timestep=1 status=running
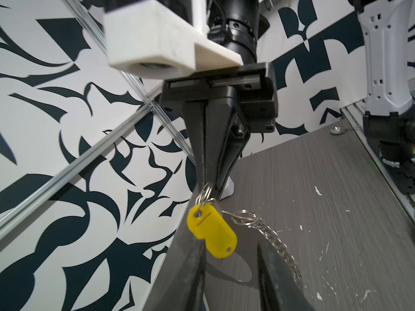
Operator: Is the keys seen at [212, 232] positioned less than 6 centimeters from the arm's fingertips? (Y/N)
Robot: Y
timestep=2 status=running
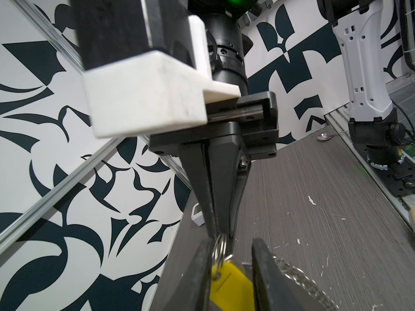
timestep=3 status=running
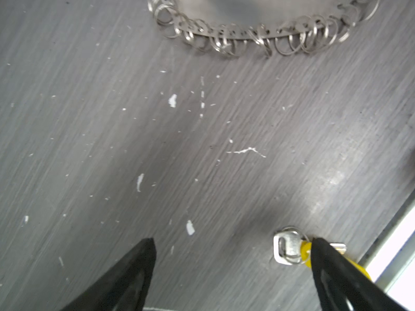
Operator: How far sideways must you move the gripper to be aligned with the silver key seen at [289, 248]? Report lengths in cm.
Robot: Maybe 4.7 centimeters to the right.
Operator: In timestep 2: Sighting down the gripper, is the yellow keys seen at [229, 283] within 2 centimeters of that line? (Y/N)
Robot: N
